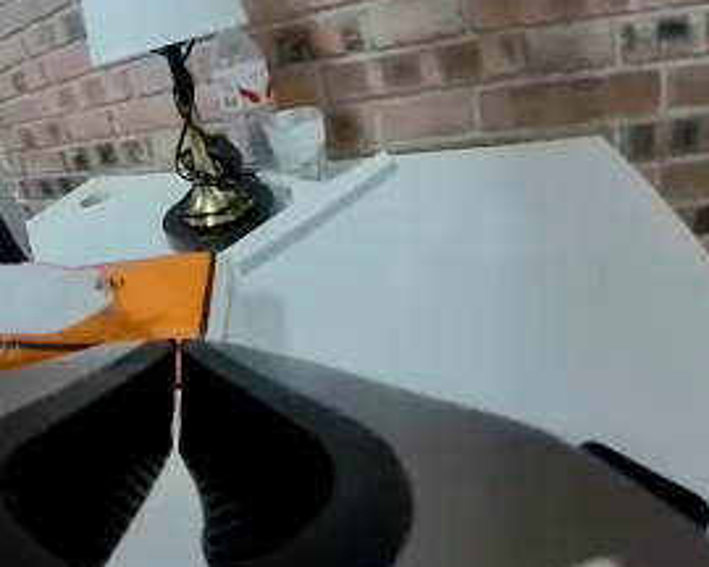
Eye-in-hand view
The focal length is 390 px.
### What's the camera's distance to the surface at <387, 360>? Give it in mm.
298mm

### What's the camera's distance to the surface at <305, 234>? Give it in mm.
431mm

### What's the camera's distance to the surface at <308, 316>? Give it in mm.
339mm

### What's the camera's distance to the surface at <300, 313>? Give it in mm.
343mm

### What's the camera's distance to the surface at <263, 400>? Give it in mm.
88mm

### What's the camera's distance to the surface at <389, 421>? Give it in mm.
89mm

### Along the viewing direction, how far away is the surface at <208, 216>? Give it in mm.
422mm

